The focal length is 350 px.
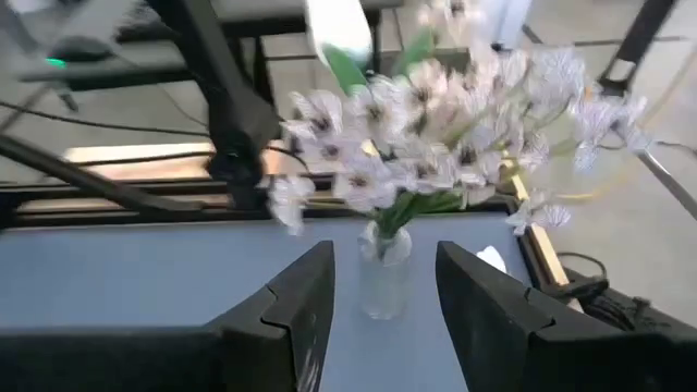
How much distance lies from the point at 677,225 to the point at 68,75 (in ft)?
7.145

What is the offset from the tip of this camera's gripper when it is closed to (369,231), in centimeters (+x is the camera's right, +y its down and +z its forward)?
(0.5, 1.3, 22.3)

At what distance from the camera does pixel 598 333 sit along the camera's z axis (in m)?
0.056

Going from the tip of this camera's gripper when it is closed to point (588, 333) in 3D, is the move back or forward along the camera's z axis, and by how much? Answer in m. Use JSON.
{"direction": "back", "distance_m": 0.053}

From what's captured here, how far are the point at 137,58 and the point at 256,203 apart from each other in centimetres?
50.3

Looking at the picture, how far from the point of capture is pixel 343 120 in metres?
0.185

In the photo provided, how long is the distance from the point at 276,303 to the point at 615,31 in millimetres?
3731

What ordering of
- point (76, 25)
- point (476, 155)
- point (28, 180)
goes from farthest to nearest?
point (76, 25)
point (28, 180)
point (476, 155)

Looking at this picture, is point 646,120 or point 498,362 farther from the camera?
point 646,120

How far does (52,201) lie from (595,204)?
75.32 inches

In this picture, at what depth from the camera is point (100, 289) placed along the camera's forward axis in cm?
44.0

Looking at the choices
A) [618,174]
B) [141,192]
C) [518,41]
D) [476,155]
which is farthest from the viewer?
[518,41]

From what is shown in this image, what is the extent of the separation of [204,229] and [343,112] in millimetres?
391

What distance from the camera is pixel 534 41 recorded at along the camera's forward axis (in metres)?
2.675

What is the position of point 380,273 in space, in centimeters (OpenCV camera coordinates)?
(2.7, 7.4, 34.6)

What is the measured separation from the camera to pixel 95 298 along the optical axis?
431 mm

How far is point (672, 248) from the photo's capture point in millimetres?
1433

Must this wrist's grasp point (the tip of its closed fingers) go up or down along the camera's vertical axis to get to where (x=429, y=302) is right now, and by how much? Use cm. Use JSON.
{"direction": "down", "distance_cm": 10.5}

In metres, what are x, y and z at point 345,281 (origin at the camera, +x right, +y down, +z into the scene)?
(-0.009, 0.104, 0.440)

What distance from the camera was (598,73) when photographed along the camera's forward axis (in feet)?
7.661

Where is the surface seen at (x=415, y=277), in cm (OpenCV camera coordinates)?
(7.8, 9.9, 43.9)

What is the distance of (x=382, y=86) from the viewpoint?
18.1 cm

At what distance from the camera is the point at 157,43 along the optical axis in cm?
78.0

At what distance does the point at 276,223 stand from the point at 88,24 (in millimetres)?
724

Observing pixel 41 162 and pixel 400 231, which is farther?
pixel 41 162

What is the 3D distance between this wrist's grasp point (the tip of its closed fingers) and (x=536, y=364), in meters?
0.054
